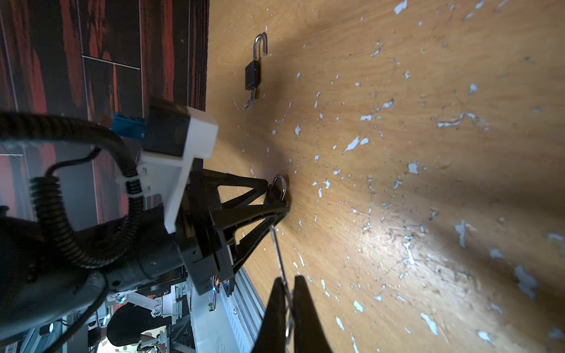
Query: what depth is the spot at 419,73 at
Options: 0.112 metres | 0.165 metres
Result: 0.112 metres
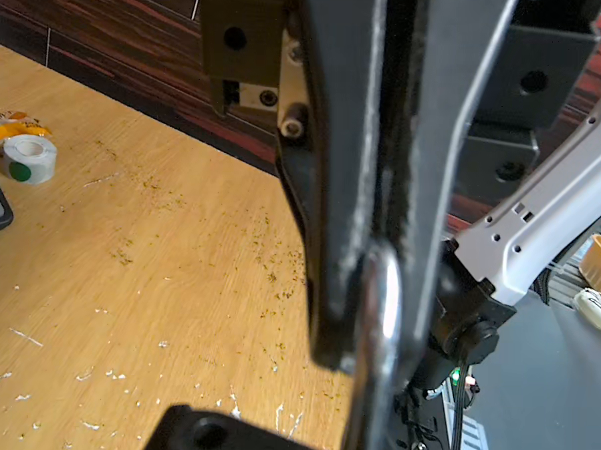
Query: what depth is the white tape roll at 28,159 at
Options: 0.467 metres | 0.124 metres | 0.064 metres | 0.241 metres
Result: 0.467 metres
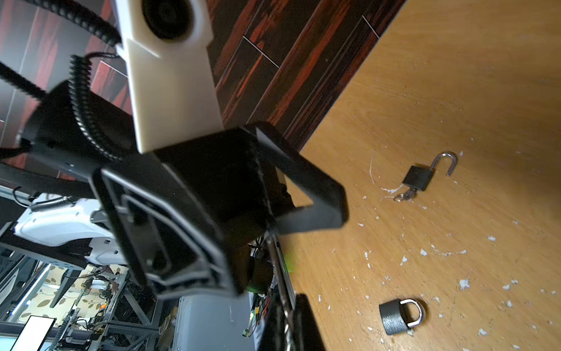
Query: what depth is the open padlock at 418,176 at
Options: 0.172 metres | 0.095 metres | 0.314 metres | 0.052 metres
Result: 0.314 metres
